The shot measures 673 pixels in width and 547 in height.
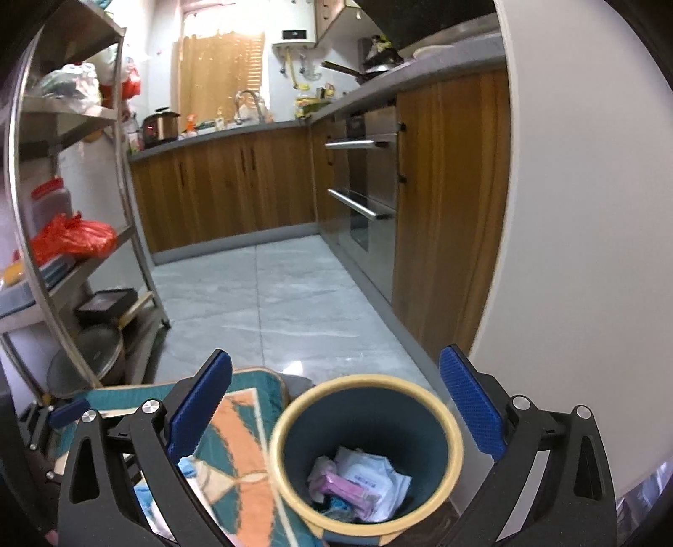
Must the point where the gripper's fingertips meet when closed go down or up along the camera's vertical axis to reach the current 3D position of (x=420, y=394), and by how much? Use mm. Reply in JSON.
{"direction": "down", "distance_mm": 139}

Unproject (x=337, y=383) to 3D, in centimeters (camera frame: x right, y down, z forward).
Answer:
(0.0, 16.5, 38.5)

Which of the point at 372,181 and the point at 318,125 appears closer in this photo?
the point at 372,181

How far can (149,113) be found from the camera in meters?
1.300

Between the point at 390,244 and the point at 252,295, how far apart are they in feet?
2.230

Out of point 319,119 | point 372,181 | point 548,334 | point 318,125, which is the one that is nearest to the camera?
point 548,334

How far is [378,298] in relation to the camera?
0.918 meters

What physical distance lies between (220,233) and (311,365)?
1188mm

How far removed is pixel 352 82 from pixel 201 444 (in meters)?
2.182

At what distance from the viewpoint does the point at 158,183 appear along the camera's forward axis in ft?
4.147

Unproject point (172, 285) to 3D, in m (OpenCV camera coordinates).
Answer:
(-0.929, 0.037, 1.255)

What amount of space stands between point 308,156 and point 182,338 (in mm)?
1252

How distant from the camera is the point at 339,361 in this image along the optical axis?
765 mm

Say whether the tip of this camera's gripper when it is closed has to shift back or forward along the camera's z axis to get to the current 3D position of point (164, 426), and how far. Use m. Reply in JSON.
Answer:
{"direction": "back", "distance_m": 0.072}

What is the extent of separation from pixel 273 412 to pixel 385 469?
23.0 centimetres

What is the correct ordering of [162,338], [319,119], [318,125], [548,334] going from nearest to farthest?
[548,334] → [162,338] → [319,119] → [318,125]

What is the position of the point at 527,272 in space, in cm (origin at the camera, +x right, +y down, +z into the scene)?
(18.7, -0.6, 20.5)

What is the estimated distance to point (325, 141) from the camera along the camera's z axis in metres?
1.157

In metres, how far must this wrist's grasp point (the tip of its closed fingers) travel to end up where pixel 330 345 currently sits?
0.721

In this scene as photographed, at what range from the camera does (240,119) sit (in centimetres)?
161.8

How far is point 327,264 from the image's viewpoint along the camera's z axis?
4.454ft

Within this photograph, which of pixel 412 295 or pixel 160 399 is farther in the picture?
pixel 412 295

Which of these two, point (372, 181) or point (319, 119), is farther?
point (319, 119)

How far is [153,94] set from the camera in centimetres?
123.4

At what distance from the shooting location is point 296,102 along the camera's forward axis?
1555mm

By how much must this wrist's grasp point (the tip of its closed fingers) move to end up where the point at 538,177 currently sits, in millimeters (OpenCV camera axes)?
(179, -127, 37)

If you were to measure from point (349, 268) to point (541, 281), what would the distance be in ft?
3.387
